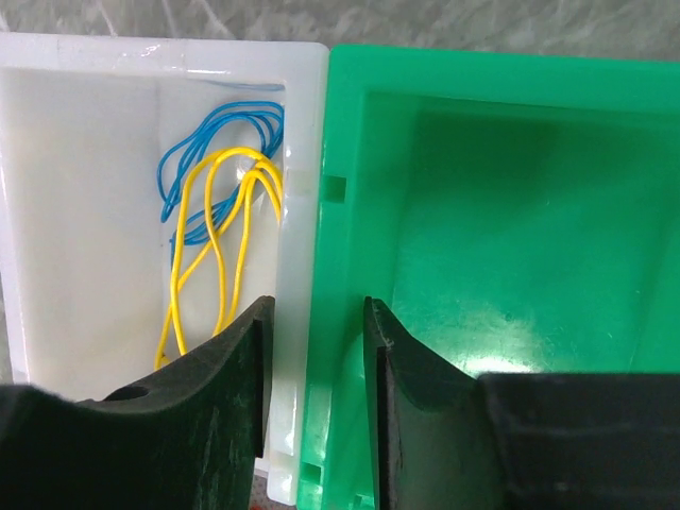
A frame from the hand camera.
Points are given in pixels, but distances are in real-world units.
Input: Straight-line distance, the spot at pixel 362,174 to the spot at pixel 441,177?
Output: ~63mm
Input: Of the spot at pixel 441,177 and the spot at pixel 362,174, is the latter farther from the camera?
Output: no
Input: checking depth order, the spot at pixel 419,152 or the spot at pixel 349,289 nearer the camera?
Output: Should be the spot at pixel 349,289.
